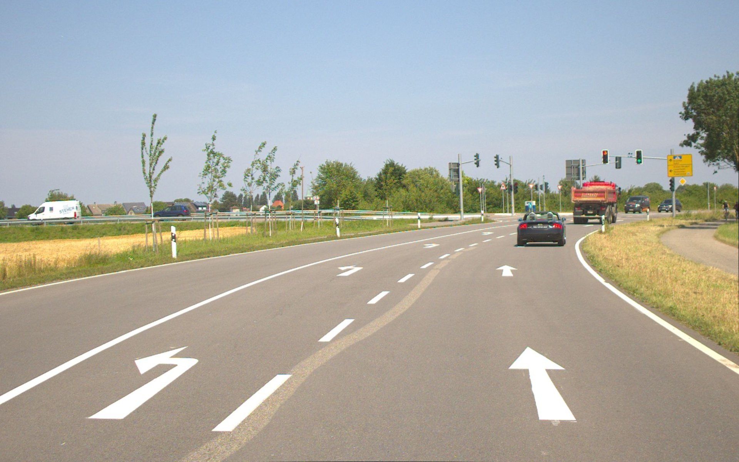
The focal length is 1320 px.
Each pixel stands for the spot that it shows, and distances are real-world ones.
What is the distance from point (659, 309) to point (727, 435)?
34.6 ft

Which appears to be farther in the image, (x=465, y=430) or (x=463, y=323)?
(x=463, y=323)

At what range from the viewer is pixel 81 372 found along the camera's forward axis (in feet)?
38.7

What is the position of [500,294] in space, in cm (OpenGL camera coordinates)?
(222, -113, -2189)

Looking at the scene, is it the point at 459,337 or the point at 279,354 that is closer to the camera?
the point at 279,354

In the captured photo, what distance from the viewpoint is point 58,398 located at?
33.7 feet

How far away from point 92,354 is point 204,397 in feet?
11.2

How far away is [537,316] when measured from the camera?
1777 centimetres

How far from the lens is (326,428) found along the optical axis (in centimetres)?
881

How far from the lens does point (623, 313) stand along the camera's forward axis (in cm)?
1836

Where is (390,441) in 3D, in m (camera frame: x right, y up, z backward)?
(0.15, -1.34, -8.24)

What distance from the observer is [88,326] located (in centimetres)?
1644

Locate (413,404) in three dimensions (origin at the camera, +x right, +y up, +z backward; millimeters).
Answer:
(352, -1331, -9890)

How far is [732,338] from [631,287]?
9.03m

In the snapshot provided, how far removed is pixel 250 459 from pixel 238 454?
0.66 ft

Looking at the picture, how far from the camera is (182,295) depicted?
71.3ft

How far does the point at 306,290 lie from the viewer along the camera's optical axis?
23118 mm

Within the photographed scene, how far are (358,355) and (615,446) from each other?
510 centimetres

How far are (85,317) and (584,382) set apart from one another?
8.55 m

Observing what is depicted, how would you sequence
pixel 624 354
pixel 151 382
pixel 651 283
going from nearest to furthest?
pixel 151 382
pixel 624 354
pixel 651 283

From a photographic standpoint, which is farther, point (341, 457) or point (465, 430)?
point (465, 430)

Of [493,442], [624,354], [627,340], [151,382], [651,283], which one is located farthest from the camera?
[651,283]

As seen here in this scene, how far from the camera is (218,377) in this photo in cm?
1151
